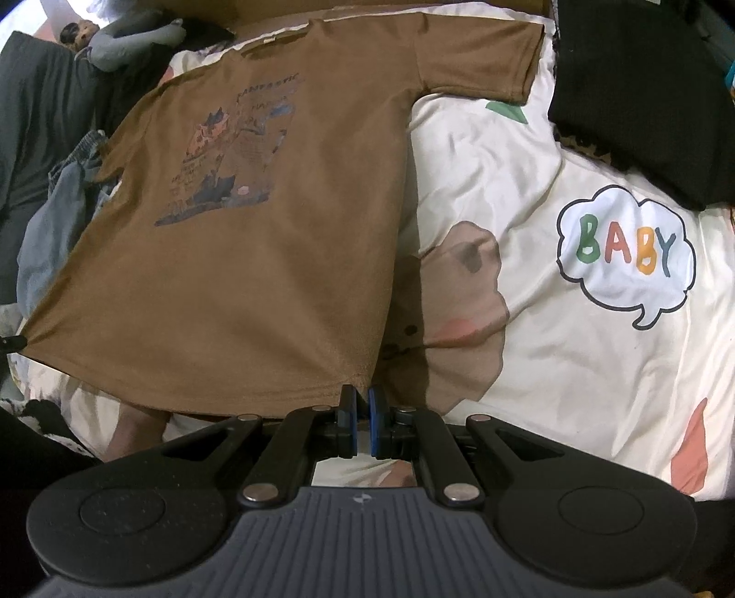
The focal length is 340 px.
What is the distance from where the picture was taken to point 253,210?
1.246ft

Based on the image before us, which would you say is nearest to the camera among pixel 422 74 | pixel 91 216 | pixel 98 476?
pixel 98 476

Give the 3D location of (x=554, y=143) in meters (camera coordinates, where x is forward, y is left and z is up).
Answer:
(0.288, -0.200, 0.177)

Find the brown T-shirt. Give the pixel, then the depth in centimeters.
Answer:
(257, 257), 35.4 centimeters

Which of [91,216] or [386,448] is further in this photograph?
[91,216]

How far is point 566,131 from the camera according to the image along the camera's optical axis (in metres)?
0.282

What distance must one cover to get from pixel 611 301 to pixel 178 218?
0.533m

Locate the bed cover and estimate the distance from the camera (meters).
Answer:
(573, 359), 0.255 meters

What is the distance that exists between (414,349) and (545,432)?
0.451 ft

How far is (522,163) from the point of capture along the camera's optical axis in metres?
0.303

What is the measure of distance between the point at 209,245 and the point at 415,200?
25.1cm

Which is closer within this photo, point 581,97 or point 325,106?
point 581,97

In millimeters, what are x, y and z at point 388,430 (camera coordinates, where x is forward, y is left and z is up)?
(96, -7, -35)

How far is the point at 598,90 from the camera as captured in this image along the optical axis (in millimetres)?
232

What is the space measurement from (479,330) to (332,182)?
0.712 feet

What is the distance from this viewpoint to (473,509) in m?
0.052

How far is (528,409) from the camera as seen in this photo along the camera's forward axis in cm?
25.7

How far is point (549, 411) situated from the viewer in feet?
0.823

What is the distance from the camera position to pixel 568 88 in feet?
0.817
